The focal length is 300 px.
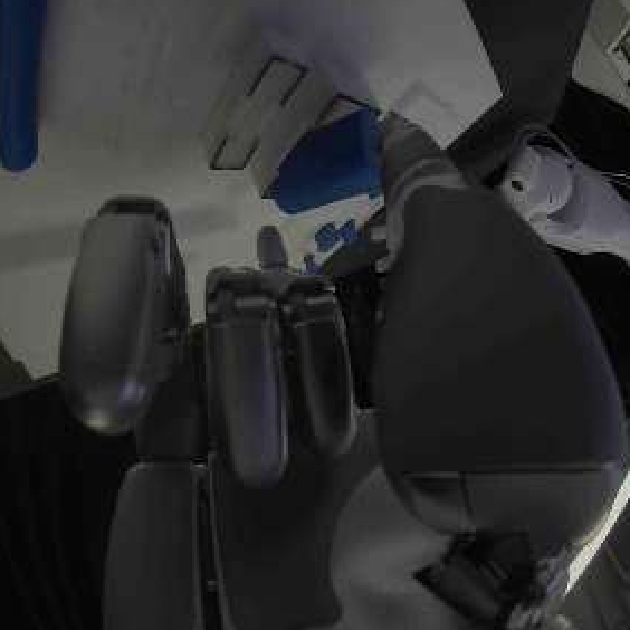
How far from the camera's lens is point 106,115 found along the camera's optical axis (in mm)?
83

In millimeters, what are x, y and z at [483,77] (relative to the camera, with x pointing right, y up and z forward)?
(134, 150, 182)

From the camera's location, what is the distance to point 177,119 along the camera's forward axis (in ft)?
0.341

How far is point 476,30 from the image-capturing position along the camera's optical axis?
129 millimetres

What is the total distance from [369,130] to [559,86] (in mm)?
419

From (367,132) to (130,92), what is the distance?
0.096m

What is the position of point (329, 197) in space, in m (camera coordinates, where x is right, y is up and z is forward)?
(0.007, 0.045, 0.138)

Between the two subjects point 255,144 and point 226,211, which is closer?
point 255,144

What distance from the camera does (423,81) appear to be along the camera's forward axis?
0.156m

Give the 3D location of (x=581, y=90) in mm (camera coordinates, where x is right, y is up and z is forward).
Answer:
(1121, 716, 776)

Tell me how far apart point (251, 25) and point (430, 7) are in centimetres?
8.9

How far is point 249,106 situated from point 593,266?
1370mm

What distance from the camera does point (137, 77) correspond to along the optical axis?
0.079 metres

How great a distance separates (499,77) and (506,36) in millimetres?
56

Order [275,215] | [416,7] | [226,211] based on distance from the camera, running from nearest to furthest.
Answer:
[416,7] < [226,211] < [275,215]

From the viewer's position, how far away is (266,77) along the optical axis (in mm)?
92

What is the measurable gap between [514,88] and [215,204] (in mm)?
303

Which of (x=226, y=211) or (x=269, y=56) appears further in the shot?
(x=226, y=211)

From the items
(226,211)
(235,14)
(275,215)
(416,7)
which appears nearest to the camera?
(235,14)

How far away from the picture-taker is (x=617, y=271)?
2.684 feet

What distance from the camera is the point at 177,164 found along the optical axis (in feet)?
0.414

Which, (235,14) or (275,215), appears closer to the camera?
(235,14)

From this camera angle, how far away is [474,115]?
239 millimetres
